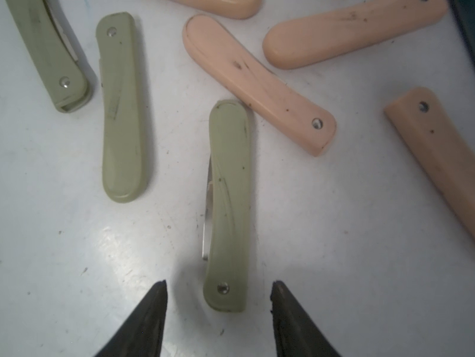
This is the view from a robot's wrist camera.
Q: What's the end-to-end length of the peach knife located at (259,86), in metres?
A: 0.10 m.
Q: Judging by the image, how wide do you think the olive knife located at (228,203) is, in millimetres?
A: 23 mm.
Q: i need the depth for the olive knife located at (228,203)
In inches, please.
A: 4 in.
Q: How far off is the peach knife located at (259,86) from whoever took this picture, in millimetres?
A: 105 mm.
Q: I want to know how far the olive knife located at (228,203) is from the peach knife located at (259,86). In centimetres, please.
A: 6 cm.
